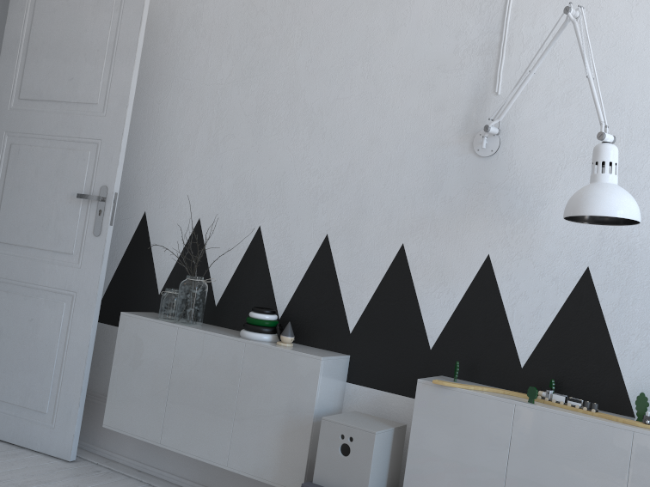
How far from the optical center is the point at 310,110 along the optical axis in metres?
2.88

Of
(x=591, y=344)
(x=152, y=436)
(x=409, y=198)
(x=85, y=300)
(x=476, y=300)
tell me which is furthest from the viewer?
(x=85, y=300)

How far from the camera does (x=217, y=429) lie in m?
2.75

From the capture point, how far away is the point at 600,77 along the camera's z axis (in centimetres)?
228

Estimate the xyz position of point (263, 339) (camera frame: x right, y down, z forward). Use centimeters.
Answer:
(-22, 34, 274)

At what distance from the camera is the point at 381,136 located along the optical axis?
270cm

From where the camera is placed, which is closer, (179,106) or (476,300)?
(476,300)

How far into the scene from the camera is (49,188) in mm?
3302

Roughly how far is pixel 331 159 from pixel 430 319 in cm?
71

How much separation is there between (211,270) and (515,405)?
1.39m

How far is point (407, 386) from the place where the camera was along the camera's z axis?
255 centimetres

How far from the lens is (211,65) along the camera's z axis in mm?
3180

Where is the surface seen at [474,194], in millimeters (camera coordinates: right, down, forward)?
(490, -161, 2478)

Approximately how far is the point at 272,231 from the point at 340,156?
40cm

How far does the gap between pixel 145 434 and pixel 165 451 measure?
0.59ft

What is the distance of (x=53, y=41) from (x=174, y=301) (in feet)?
4.30

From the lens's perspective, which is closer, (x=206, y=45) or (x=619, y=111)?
(x=619, y=111)

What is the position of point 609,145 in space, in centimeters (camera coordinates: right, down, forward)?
(76, -26, 200)

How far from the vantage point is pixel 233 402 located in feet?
8.94

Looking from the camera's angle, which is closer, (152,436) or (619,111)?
(619,111)

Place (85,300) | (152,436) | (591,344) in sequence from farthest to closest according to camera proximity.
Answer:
(85,300) → (152,436) → (591,344)

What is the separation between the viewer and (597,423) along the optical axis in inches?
80.1

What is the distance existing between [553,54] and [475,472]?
4.29 feet
